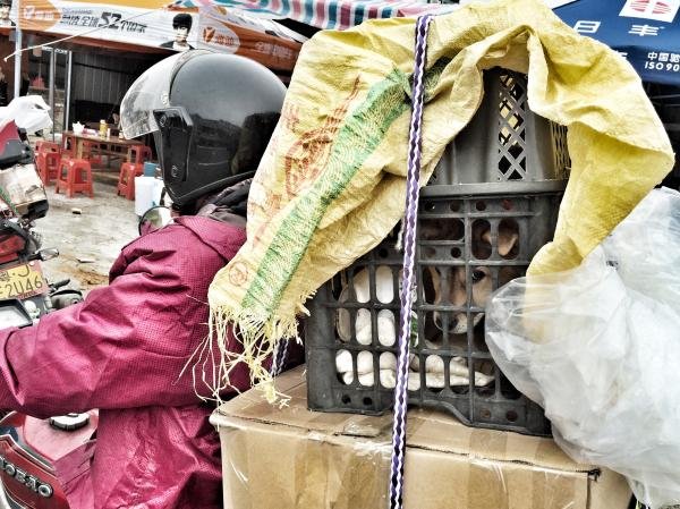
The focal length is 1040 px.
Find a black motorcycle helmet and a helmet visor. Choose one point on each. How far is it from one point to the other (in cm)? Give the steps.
Black motorcycle helmet: pixel (204, 119), depth ≈ 191.6 cm
Helmet visor: pixel (149, 96), depth ≈ 199.6 cm
Difference in the image plane ≈ 12.9 cm
Depth difference = 199.6 - 191.6 = 8.0 cm
Distance = √(difference in the image plane² + depth difference²) = √(12.9² + 8.0²) = 15.2 cm
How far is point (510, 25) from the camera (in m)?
1.450
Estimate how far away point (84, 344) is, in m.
1.667
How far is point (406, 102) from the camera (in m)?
1.507
